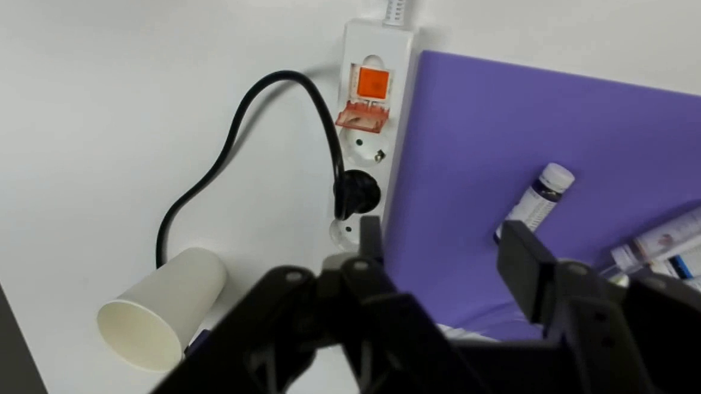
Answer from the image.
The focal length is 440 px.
**What's the z-distance of point (661, 82) from the camera? In mm, please.**
301

**Quick one: point (125, 240) nearer the lens than the black plug at (361, 192)? True or false?**
False

**how far away is point (310, 274) from the black plug at (361, 192)
In mm, please.**
250

**Please report the distance between the lens and point (351, 387). In mm, please.**
528

**What's nearer the camera in this picture, point (310, 274) or point (612, 306)?**
point (612, 306)

